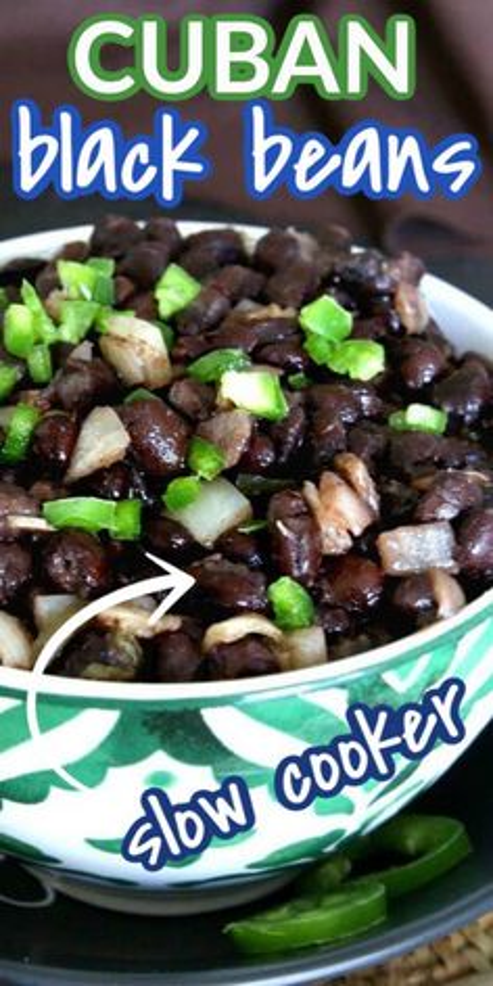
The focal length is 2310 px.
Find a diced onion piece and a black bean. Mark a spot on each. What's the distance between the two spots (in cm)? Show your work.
Diced onion piece: pixel (136, 621), depth: about 38.1 cm
Black bean: pixel (295, 537), depth: about 38.9 cm
Difference across the image: about 3.0 cm
Depth difference = 38.9 - 38.1 = 0.8 cm
Straight-line distance = sqrt(difference across the image^2 + depth difference^2) = sqrt(3.0^2 + 0.8^2) = 3.1 cm
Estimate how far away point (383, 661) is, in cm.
37.7
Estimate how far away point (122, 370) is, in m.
0.432
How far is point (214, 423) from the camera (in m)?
0.413
